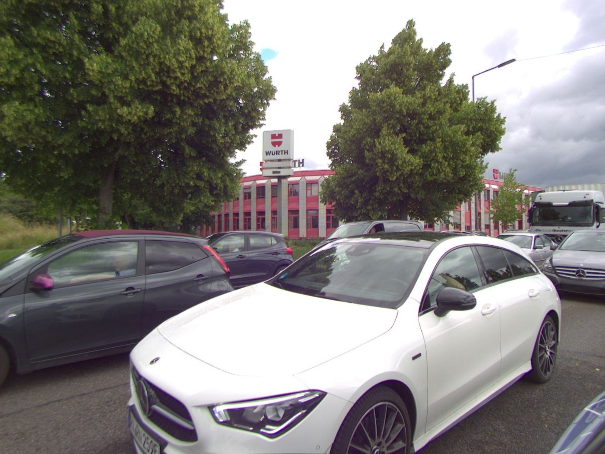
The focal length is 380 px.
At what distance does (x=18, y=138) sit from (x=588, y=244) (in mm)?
14443

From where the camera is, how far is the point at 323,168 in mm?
40278

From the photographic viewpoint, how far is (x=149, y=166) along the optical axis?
10.7 meters

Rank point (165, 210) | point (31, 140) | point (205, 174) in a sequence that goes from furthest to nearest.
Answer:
point (165, 210) → point (205, 174) → point (31, 140)

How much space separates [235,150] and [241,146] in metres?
0.49

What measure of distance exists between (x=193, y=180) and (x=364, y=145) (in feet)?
30.7

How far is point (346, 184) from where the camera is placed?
2006 cm

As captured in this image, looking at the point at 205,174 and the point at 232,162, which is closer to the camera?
the point at 205,174

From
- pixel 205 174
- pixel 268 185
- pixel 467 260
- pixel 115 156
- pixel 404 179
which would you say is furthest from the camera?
pixel 268 185

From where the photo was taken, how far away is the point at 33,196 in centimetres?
1166

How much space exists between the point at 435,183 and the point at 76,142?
608 inches

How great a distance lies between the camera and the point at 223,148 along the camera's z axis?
11.4m

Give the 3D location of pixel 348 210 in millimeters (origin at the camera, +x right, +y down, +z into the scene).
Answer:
(2482, -840, 20435)

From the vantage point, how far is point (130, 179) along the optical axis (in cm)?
1228

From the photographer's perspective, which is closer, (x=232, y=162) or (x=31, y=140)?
(x=31, y=140)

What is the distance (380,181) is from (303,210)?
22.9 meters

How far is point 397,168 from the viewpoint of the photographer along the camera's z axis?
16.6m

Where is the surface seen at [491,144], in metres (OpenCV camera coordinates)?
(9.69, -4.07, 19.38)

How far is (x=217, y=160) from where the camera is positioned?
12829 millimetres

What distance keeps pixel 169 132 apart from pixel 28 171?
5142mm

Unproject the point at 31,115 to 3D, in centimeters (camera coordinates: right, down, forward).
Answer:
(-635, -251, 866)

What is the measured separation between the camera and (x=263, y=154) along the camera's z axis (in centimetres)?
2724

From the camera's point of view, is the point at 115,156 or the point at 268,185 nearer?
the point at 115,156
